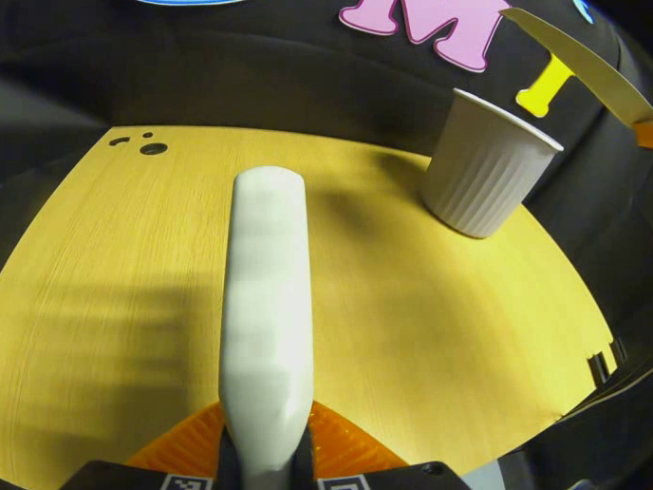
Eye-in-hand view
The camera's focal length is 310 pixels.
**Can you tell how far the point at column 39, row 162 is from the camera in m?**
0.404 m

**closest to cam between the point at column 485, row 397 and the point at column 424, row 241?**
the point at column 485, row 397

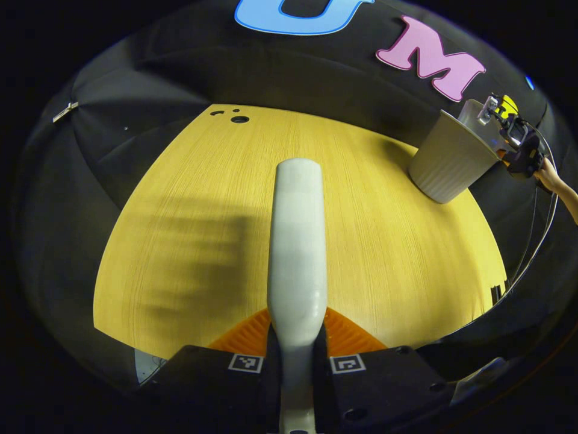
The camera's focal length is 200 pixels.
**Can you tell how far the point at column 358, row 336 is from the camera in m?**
0.088 m

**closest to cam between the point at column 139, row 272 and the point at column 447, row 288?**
the point at column 139, row 272

